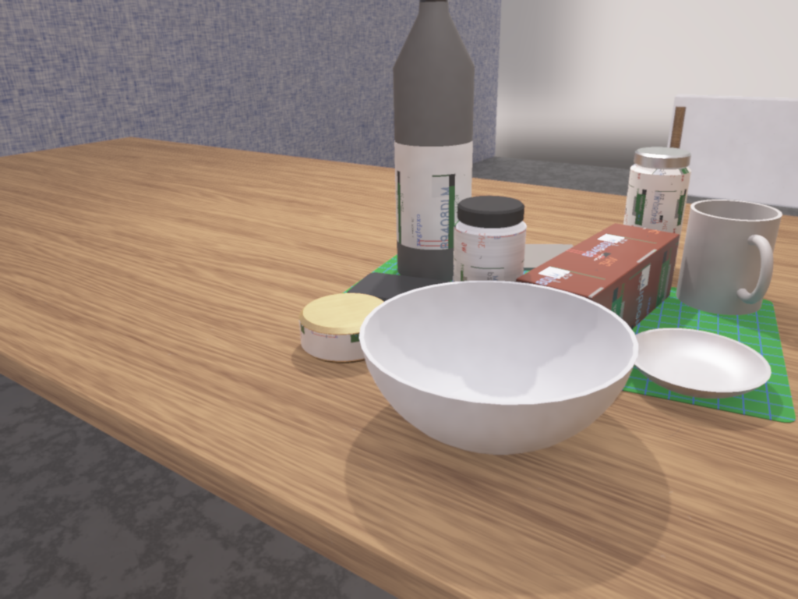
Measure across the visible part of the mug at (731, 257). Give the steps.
Real size ≈ 8.9 cm
Edge pixels: (683, 249), (773, 264)
Size in the image = √((773 − 683)² + (264 − 249)²) = 91 px
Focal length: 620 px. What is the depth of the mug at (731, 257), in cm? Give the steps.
Distance from the camera = focal length × real size / size in the image = 620 × 8.9 / 91 = 60.6 cm
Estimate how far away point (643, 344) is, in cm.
53.9
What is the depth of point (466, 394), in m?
0.49
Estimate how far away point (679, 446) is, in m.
0.43
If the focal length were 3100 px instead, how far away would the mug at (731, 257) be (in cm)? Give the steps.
Distance from the camera = focal length × real size / size in the image = 3100 × 8.9 / 91 = 303.2 cm
